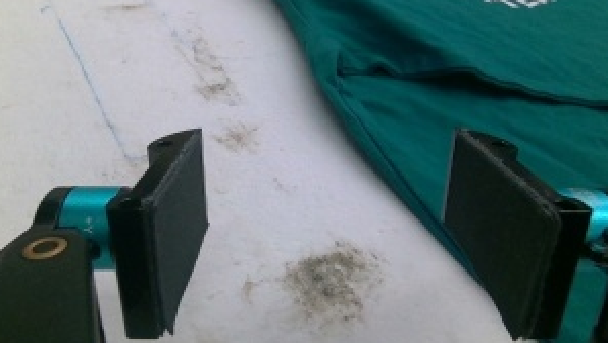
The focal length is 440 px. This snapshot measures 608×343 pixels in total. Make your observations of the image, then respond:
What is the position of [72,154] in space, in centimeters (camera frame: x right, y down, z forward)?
(-8.9, -0.7, 16.7)

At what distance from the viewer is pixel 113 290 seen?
4.53 inches

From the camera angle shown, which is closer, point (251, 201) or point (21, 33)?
point (251, 201)

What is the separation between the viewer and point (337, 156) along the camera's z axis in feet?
0.61

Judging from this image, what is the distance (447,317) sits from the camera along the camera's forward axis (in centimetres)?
14.0

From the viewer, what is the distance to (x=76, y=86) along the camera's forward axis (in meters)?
0.20

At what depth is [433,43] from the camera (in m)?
0.23

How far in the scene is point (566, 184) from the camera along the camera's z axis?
0.19m

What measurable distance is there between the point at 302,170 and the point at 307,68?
79 millimetres

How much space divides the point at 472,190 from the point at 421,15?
0.22 m

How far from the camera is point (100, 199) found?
0.08 metres

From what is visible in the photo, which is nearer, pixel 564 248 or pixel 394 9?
pixel 564 248

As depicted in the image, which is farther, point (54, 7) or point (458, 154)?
point (54, 7)

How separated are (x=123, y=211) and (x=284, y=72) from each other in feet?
0.55

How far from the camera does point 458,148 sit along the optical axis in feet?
0.35

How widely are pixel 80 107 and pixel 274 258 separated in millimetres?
111

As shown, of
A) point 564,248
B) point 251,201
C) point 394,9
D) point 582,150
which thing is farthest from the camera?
point 394,9

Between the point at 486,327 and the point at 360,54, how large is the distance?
0.15 metres

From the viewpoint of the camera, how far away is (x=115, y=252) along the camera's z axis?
7.3 centimetres

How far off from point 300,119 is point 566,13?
25.8 cm

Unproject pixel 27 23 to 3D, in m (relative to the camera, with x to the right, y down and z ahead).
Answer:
(-0.149, -0.080, 0.230)

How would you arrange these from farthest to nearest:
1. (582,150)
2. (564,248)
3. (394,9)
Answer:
(394,9) → (582,150) → (564,248)

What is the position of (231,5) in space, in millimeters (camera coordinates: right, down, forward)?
(-47, -107, 279)
